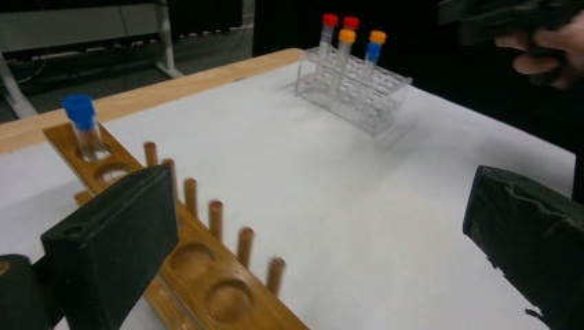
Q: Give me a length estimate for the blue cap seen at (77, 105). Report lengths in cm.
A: About 2cm.
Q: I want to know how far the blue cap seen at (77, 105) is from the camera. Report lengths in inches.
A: About 7in.
